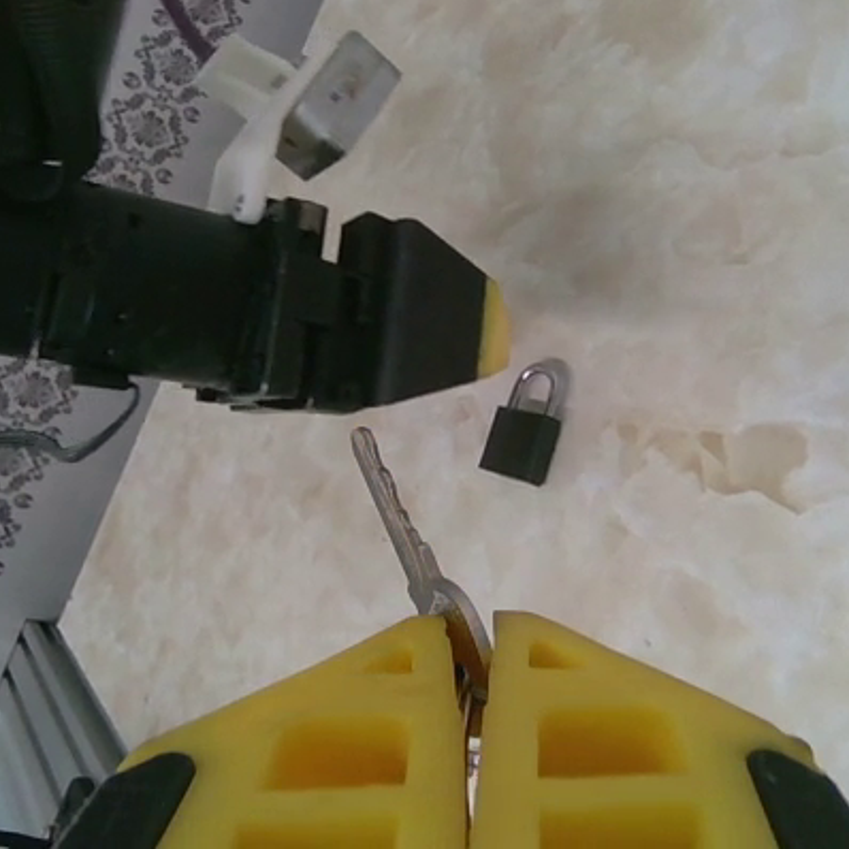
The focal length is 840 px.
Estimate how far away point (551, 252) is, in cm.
38.8
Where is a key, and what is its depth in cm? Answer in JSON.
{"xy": [436, 594], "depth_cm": 9.0}
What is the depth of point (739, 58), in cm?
34.6
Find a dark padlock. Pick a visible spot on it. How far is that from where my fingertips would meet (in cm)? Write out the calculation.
Where the fingertips would meet: at (458, 663), depth ≈ 9.3 cm
Dark padlock: at (521, 444), depth ≈ 34.3 cm
Ahead = object depth - fingertip depth = 34.3 - 9.3 = 25.0 cm
Right of the fingertips ≈ 2.7 cm
Down from the fingertips ≈ 0.5 cm
Straight-line distance = √(ahead² + right² + down²) = √(25.0² + 2.7² + 0.5²) = 25.2 cm
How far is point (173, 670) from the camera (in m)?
0.50
